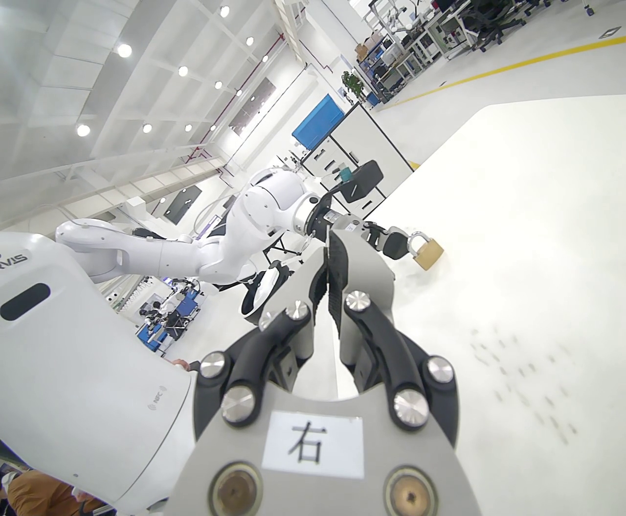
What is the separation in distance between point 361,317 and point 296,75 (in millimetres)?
6766

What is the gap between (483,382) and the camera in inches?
8.55

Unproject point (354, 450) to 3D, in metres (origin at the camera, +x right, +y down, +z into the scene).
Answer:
(0.007, 0.044, 0.049)

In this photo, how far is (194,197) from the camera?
17.882 feet

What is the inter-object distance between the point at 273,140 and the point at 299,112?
0.90 meters

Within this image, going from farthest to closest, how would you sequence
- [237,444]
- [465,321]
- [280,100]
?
1. [280,100]
2. [465,321]
3. [237,444]

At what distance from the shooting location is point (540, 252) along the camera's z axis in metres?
0.25

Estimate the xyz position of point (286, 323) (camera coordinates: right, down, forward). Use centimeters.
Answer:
(-1.2, 2.7, 8.3)

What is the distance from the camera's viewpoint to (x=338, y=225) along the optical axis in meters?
0.38

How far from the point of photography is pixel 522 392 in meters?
0.19

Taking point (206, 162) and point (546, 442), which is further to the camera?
point (206, 162)

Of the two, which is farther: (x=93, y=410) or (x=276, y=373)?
(x=93, y=410)

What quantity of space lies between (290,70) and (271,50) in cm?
61.2

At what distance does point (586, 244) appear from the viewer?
222mm

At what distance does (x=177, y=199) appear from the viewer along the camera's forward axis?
534.5 centimetres

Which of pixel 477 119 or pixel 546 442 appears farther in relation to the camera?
pixel 477 119

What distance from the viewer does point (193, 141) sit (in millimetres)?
5560

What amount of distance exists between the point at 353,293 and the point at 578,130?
452mm

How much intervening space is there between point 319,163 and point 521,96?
67.31 inches

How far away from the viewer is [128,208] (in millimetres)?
4155

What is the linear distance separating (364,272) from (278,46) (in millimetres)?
7093

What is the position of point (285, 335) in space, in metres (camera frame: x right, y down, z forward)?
(-0.012, 0.030, 0.079)

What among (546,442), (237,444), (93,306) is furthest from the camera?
(93,306)
